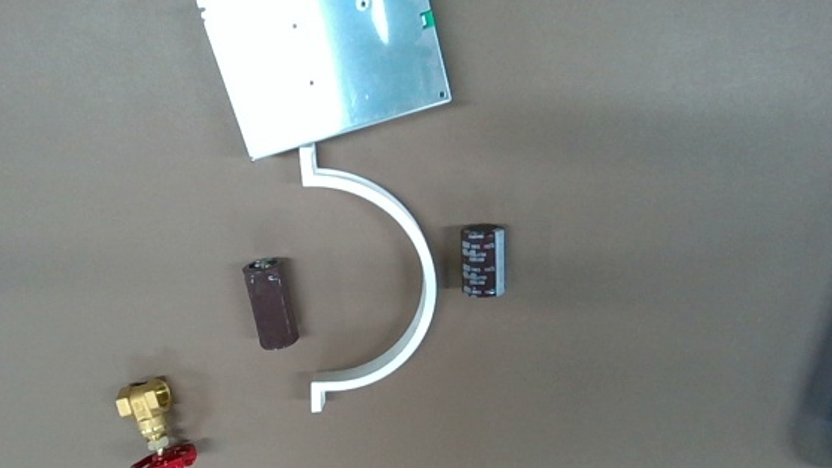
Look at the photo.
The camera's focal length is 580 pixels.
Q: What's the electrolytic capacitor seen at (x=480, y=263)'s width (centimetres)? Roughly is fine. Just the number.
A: 3
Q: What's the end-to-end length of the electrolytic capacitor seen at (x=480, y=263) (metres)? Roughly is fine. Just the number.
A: 0.05
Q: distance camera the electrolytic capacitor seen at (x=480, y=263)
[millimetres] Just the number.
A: 392
